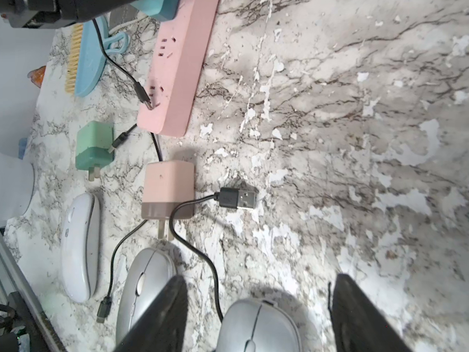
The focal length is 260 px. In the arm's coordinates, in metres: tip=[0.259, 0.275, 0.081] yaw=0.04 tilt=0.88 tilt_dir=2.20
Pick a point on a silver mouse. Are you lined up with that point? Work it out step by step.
Silver mouse: pixel (257, 339)
Going straight down, the gripper lands at: (324, 261)
Offset right in the picture ≈ -0.037 m
Offset up in the picture ≈ -0.041 m
Picture right, in the arm's axes = (cos(yaw), sin(yaw)) = (cos(0.04), sin(0.04)) = (0.999, 0.040)
Picture up, in the arm's axes = (-sin(yaw), cos(yaw)) = (-0.040, 0.999)
Move = offset right * picture right + offset up * picture up = -0.037 * (0.999, 0.040) + (-0.041) * (-0.040, 0.999) = (-0.035, -0.042) m
Target = tip + move = (0.259, 0.275) + (-0.035, -0.042) = (0.224, 0.233) m
Length of the move = sqrt((-0.035)^2 + (-0.042)^2) = 0.055 m
Lined up (within 0.02 m)? 0.055 >= 0.02, so no
